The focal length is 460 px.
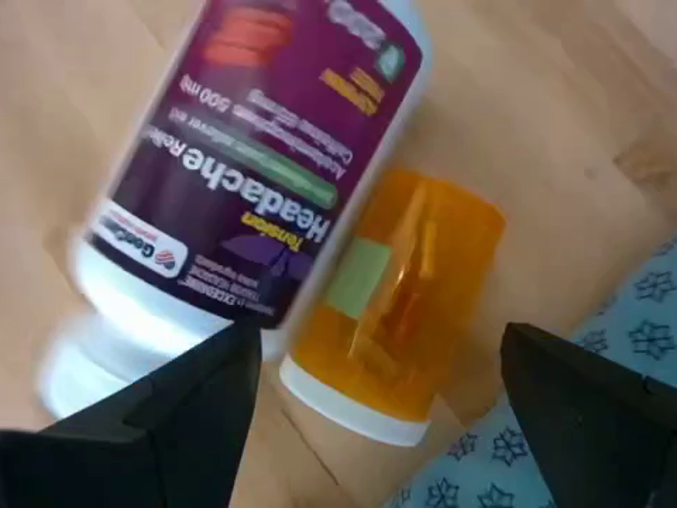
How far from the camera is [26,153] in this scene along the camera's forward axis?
0.193 m

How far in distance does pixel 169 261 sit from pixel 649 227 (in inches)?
6.03

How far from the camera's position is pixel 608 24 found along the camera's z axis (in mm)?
160

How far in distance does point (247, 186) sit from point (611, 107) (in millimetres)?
131

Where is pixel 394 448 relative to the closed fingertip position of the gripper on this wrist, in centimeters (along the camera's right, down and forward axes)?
(0.9, 4.9, 5.2)

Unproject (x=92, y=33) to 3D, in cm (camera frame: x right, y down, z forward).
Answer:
(-10.4, -9.3, 19.2)

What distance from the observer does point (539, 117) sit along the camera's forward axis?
0.162m

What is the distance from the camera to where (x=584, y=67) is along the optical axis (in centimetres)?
16.1

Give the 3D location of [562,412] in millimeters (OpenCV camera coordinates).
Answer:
(40, 28, 80)

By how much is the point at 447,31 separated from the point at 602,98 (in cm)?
6.0

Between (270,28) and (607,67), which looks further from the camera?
(607,67)

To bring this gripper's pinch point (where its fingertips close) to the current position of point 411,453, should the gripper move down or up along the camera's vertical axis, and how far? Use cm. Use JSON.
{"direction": "down", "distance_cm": 5.1}

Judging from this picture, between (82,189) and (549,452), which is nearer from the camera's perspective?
(549,452)

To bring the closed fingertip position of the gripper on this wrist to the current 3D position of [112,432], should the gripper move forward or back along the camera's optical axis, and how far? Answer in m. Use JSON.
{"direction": "back", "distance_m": 0.053}

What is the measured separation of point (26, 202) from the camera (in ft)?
0.628

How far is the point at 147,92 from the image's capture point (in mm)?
186

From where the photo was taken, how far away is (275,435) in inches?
6.65

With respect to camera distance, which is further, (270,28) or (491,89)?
(491,89)

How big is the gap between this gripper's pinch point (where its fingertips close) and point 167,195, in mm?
62

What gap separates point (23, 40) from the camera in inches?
7.76

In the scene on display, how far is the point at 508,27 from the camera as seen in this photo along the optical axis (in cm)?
16.6

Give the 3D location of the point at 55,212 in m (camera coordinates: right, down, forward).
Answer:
(-0.118, -0.017, 0.189)

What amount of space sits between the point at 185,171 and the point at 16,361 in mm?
140

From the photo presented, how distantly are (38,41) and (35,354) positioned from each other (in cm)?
13.3
